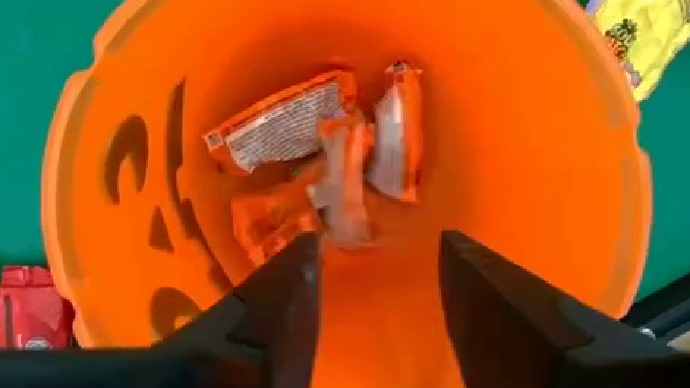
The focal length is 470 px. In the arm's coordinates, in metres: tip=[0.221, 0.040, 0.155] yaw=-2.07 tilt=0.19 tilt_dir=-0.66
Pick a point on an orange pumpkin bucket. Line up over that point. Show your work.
Orange pumpkin bucket: at (575, 87)
Where the gripper would land: (350, 170)
Gap right in the image ≈ 0.066 m
Gap up in the image ≈ 0.039 m
Image right, in the arm's axes = (cos(yaw), sin(yaw)) = (cos(-2.07), sin(-2.07)) = (-0.479, -0.878)
Image up, in the arm's axes = (-sin(yaw), cos(yaw)) = (0.878, -0.479)
Move = gap right × image right + gap up × image up = 0.066 × (-0.479, -0.878) + 0.039 × (0.878, -0.479) = (0.003, -0.077) m
Target = tip + move = (0.221, 0.040) + (0.003, -0.077) = (0.224, -0.037) m
Distance to move = √(0.003² + (-0.077)²) = 0.077 m
Lined up before moving (within 0.02 m)? 0.077 ≥ 0.02, so no
